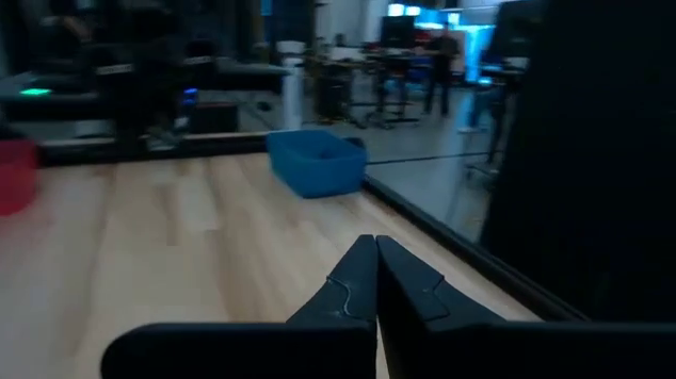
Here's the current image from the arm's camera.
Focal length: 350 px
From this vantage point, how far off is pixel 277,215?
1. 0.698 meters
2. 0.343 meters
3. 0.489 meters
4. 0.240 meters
3.
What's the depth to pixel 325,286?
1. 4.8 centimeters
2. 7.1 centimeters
2.
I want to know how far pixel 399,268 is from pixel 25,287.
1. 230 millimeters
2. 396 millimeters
2.
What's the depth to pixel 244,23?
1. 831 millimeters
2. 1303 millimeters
2.
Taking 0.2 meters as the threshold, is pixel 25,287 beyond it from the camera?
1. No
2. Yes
2.
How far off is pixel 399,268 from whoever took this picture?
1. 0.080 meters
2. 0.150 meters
1.
